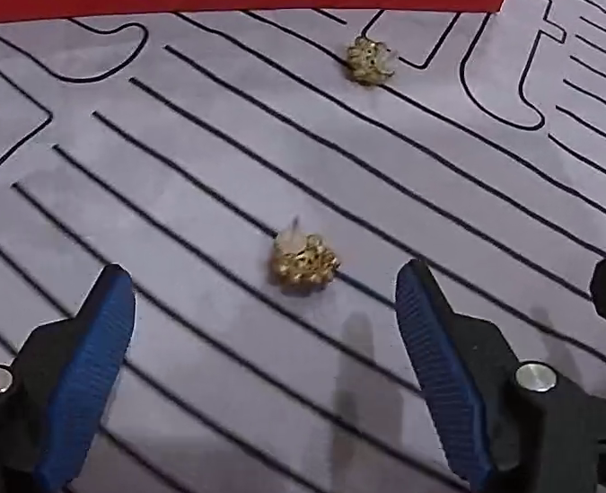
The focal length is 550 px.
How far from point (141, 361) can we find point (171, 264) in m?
0.029

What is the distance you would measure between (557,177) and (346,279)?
0.302ft

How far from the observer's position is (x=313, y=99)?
0.186m

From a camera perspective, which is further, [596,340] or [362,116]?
[362,116]

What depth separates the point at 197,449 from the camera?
0.131 m

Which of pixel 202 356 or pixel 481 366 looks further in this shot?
pixel 202 356

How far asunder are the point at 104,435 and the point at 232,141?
98 millimetres

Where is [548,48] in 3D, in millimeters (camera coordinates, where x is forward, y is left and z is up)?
(220, -113, 84)

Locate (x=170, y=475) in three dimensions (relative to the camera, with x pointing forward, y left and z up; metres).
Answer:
(0.126, 0.031, -0.058)

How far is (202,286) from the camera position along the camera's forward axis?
0.496ft

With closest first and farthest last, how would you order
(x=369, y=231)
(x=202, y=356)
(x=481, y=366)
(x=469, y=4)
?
(x=481, y=366)
(x=202, y=356)
(x=369, y=231)
(x=469, y=4)

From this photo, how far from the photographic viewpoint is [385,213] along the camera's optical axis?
0.559 feet

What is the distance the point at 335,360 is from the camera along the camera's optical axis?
0.484ft

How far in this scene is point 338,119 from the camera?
0.603 feet

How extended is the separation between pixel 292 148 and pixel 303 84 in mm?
29

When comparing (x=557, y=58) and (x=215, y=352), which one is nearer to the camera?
(x=215, y=352)

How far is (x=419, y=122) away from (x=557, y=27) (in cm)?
10.6

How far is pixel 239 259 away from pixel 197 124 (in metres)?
0.049

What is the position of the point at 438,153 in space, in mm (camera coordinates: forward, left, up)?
(184, -47, 31)

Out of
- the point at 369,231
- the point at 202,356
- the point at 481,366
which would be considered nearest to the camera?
the point at 481,366

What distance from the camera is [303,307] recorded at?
153 millimetres

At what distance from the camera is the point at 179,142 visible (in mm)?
170

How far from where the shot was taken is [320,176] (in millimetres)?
172
